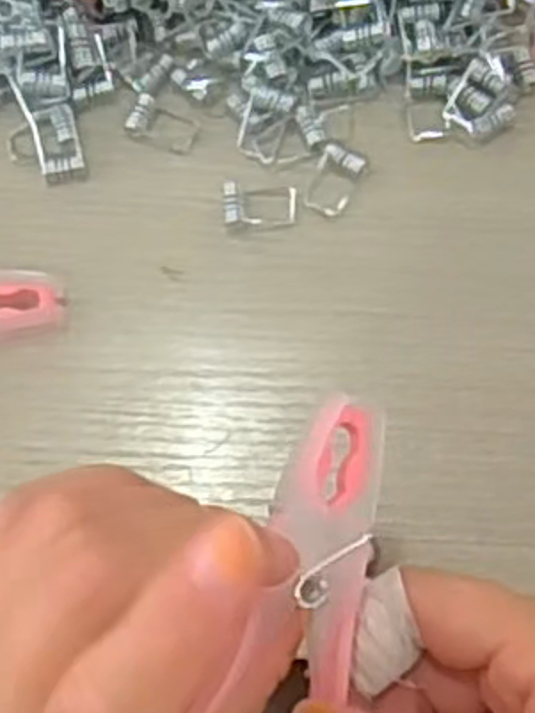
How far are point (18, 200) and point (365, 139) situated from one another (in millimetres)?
113

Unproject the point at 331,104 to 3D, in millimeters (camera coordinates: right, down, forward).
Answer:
(21, -83, 353)

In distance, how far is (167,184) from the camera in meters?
0.347

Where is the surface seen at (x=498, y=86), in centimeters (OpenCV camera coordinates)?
(7.3, -8.5, 34.0)

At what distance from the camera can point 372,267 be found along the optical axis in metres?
0.335

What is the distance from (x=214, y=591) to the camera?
15.7 cm

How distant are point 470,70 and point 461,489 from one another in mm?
133

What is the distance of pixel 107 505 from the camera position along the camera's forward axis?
209 mm

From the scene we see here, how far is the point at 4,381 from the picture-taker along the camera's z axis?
321mm

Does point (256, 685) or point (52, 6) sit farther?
point (52, 6)

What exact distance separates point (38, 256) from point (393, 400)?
0.386 ft

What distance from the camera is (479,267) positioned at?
1.097 feet

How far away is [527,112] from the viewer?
0.351 metres

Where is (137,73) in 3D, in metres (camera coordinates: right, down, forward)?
(-0.043, -0.093, 0.356)

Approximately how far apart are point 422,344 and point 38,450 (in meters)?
0.118

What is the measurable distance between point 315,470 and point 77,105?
173 mm

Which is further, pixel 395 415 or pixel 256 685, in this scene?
pixel 395 415

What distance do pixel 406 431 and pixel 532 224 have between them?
3.11 inches

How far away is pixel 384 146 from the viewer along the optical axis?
1.145ft

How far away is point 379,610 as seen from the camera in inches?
9.45
